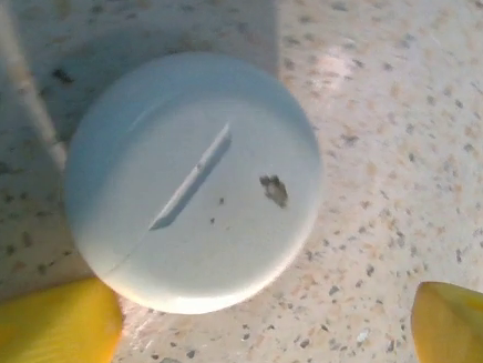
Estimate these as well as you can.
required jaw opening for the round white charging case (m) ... 0.05
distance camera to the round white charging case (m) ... 0.07
